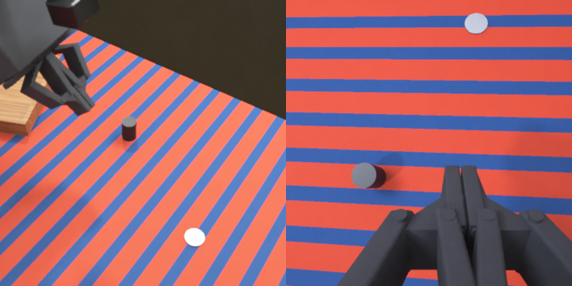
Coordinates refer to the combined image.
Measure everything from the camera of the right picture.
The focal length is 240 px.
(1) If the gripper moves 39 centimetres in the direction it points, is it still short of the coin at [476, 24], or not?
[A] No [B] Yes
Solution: [A] No
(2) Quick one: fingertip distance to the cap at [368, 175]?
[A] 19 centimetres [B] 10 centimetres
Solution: [B] 10 centimetres
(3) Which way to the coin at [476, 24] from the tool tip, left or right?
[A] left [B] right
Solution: [B] right
